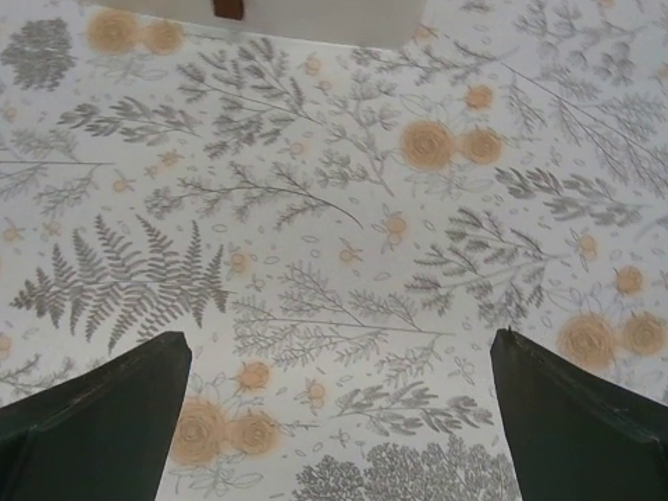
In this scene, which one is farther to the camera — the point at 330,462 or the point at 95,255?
the point at 95,255

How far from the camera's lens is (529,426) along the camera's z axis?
0.118 meters

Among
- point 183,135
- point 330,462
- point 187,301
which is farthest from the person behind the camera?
point 183,135

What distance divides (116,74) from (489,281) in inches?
12.78

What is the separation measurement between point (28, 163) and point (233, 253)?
0.174m

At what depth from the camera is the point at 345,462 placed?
1.200ft

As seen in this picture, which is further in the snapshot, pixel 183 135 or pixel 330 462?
pixel 183 135

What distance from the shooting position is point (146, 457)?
117 mm

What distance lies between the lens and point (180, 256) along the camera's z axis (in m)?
0.399

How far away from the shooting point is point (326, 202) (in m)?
0.404

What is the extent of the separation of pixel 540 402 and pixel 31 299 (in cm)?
38.8

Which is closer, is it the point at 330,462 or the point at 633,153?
the point at 330,462

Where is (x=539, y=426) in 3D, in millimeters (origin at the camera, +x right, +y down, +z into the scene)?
(43, 37, 112)

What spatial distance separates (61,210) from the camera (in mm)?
410

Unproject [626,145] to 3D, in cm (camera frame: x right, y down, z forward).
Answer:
(21.9, -7.8, 40.5)

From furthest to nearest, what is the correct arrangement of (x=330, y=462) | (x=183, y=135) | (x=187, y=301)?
(x=183, y=135)
(x=187, y=301)
(x=330, y=462)

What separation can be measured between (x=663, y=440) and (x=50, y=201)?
0.430 m

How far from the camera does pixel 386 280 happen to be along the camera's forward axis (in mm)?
390

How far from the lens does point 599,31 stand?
0.424 m

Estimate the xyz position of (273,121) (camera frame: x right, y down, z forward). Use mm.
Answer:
(-46, -97, 418)

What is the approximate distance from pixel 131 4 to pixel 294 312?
27.1 cm

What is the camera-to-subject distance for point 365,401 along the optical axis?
0.373 m

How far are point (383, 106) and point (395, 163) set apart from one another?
0.046m
